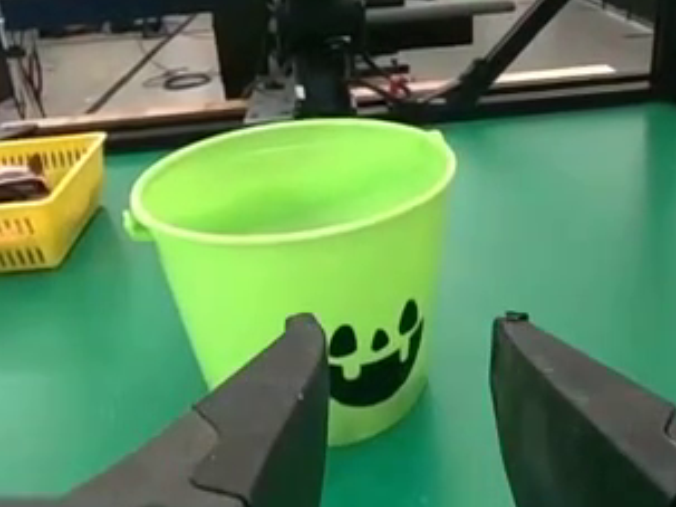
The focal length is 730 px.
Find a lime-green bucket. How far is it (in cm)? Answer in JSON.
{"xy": [286, 213], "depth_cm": 41.1}
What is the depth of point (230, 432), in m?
0.070
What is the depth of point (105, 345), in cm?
42.3
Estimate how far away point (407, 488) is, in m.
0.306
